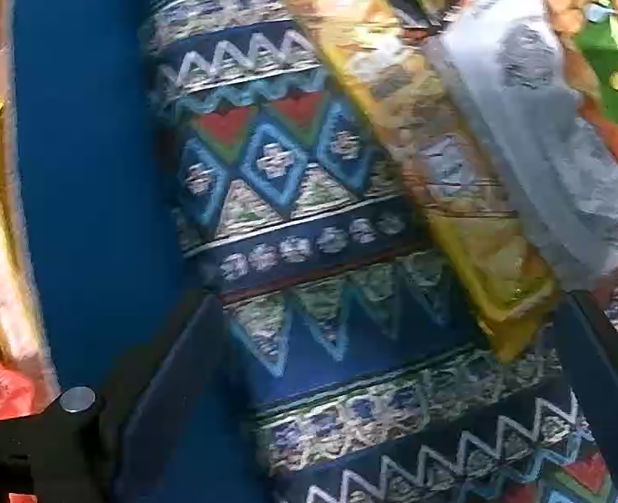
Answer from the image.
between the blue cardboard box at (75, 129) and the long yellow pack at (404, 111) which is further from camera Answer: the long yellow pack
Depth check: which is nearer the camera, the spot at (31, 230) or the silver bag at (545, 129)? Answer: the spot at (31, 230)
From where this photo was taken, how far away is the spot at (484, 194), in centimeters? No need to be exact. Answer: roughly 20 cm
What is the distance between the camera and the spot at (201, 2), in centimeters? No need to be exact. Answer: roughly 24 cm
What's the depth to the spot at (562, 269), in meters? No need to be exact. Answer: roughly 0.19 m
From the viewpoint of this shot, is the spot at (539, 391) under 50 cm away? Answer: yes
